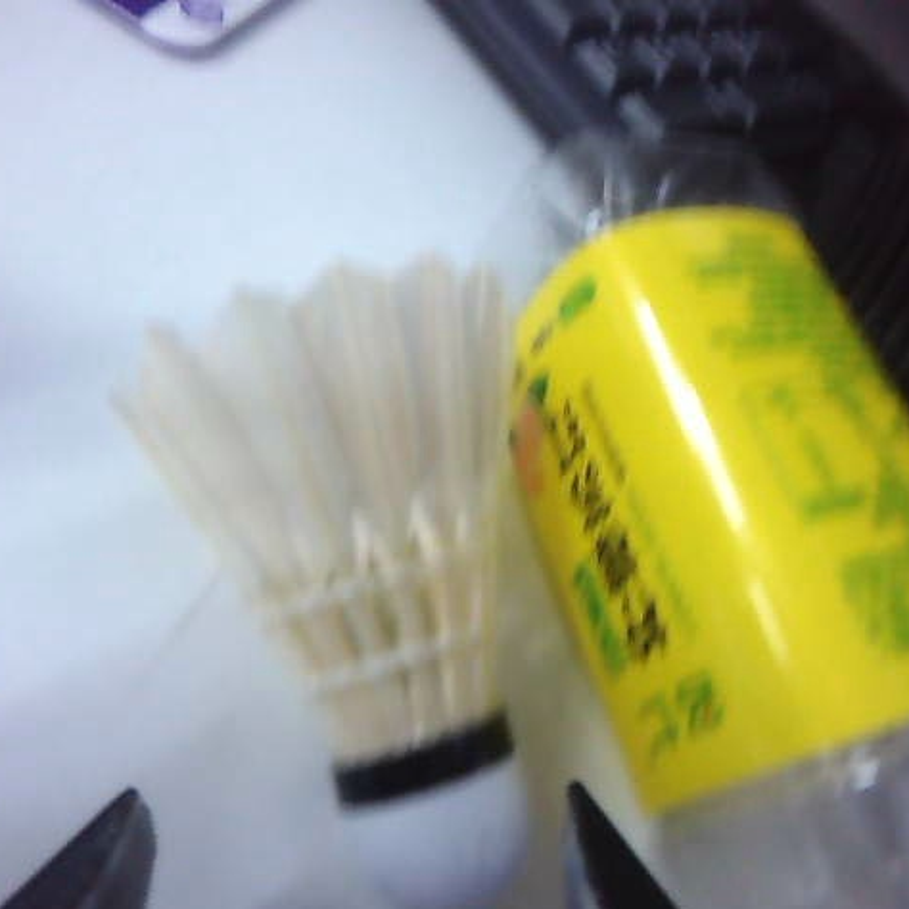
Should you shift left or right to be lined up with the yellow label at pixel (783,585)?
Right

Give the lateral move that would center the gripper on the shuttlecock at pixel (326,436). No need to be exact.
7 mm left

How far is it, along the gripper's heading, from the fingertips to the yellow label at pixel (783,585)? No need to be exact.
29 mm

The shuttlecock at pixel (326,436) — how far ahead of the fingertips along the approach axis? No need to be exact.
33 mm

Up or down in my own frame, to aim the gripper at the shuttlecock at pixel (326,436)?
Up

